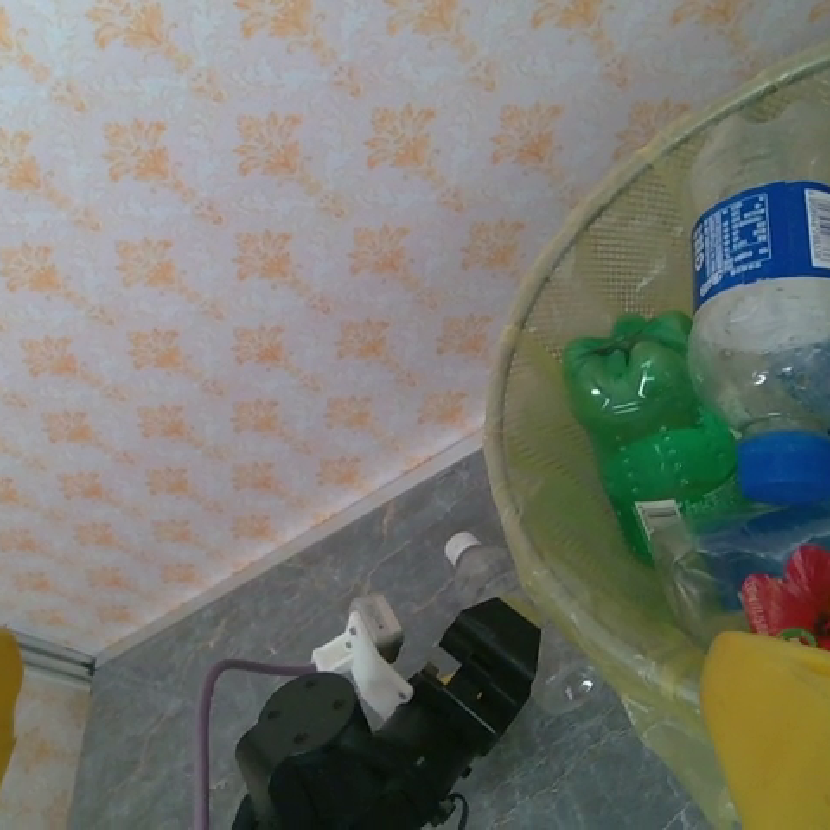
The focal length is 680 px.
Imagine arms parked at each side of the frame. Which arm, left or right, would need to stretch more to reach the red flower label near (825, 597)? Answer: left
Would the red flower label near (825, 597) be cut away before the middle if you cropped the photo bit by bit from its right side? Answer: yes
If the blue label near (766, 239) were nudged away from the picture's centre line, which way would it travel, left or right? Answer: right
